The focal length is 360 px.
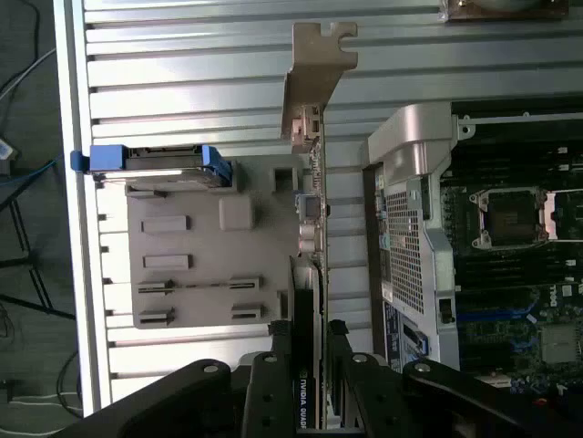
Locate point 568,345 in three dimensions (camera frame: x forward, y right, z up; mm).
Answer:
(368, 289, -127)

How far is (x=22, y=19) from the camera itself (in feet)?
4.293

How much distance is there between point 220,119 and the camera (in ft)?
1.252

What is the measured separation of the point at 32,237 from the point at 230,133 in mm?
1284

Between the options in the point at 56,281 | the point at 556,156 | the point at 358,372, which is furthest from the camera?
the point at 56,281

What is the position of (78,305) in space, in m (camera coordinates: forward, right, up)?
(0.379, -0.226, -0.087)

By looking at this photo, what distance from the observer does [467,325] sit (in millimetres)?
366

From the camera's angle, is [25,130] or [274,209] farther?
[25,130]

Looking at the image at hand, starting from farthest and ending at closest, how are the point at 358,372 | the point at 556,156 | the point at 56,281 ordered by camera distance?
the point at 56,281, the point at 556,156, the point at 358,372

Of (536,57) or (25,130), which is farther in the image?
(25,130)

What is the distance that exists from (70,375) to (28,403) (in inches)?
7.55

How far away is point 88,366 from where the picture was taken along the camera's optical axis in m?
0.382

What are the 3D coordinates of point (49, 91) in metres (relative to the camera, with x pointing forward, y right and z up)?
(1.306, -0.888, 0.485)

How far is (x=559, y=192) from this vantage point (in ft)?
1.197

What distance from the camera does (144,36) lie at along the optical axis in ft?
1.251

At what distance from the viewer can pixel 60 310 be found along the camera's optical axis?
130.0 cm

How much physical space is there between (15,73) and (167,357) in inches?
57.62

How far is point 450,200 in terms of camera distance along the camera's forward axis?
1.197 ft

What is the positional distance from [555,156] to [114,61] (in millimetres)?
474

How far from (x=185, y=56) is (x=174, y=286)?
0.799ft

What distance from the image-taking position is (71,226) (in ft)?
1.241

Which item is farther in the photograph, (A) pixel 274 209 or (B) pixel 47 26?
(B) pixel 47 26

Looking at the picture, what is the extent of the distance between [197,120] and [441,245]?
10.77 inches
